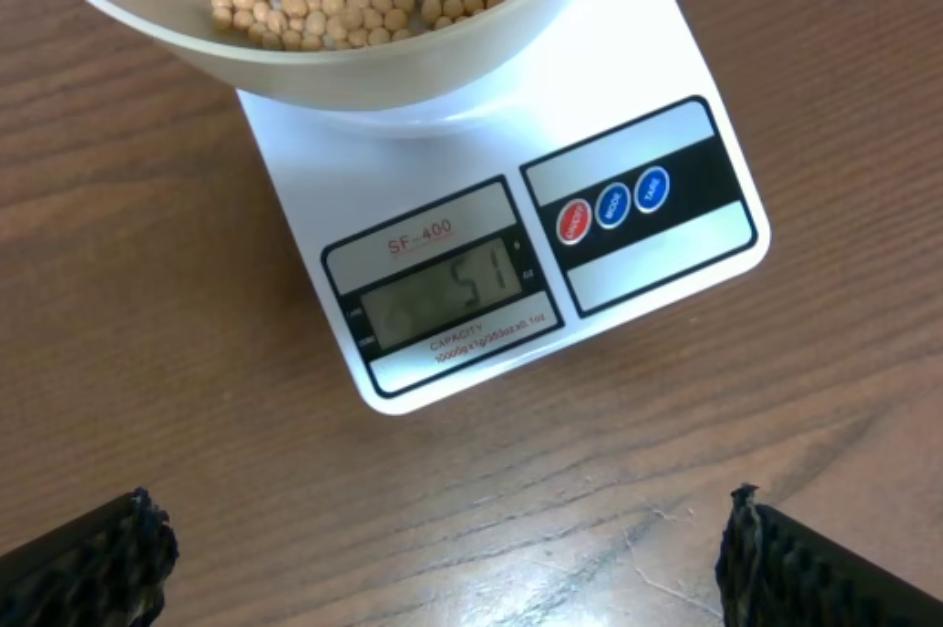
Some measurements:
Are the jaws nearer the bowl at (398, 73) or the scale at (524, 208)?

the bowl

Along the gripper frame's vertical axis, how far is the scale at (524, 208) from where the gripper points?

2.1 cm up

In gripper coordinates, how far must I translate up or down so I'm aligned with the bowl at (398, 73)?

6.5 cm up

